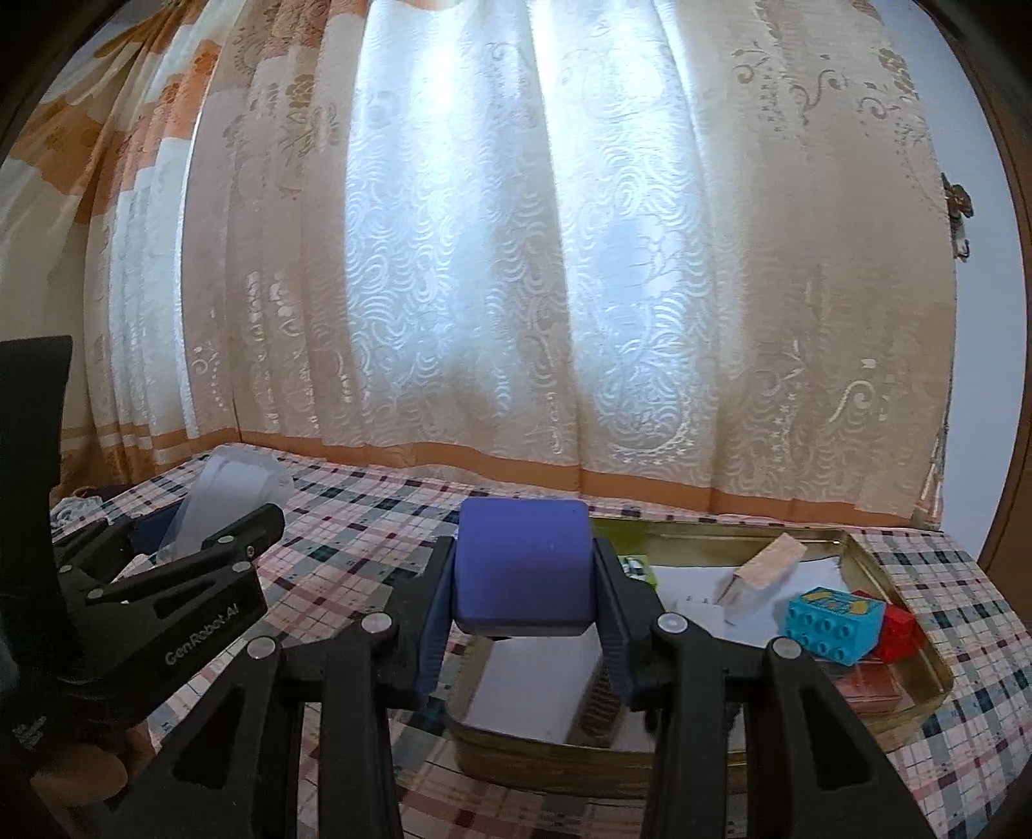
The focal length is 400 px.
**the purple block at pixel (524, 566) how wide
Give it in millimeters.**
around 38 mm

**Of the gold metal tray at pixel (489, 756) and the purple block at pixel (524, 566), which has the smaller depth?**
the purple block

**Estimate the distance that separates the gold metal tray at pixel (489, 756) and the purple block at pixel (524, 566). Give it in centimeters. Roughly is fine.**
around 10 cm

